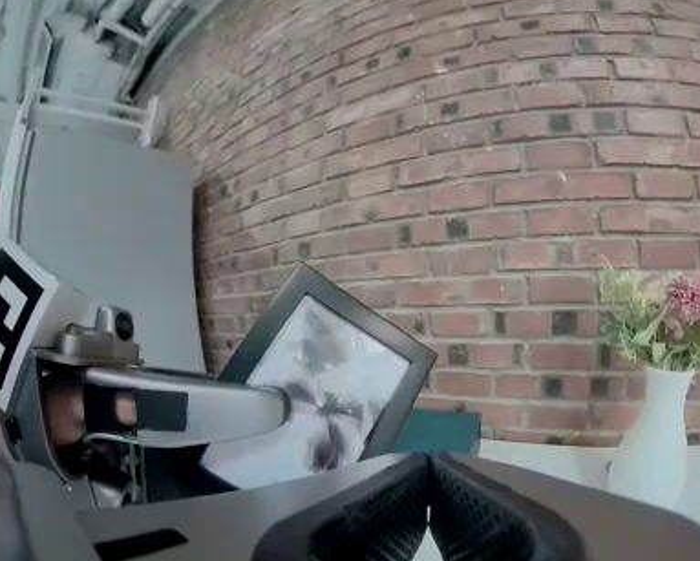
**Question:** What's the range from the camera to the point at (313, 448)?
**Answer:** It's roughly 153 mm from the lens.

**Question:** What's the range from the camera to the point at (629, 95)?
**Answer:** It's roughly 288 mm from the lens.

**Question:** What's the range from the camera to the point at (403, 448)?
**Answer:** It's roughly 363 mm from the lens.

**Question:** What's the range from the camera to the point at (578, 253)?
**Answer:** It's roughly 357 mm from the lens.

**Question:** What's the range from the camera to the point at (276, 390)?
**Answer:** It's roughly 157 mm from the lens.

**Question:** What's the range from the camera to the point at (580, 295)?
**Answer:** It's roughly 354 mm from the lens.

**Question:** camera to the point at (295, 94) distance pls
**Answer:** It's 732 mm away.

